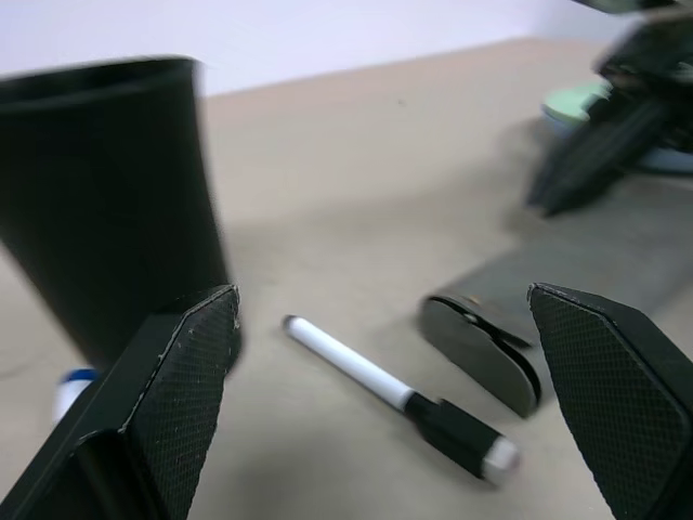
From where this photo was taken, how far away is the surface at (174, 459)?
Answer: about 6.6 centimeters
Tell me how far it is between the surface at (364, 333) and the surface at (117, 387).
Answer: about 14.3 centimeters
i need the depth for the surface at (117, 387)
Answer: about 6.1 centimeters
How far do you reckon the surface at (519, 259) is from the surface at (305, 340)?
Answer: about 10.1 centimeters
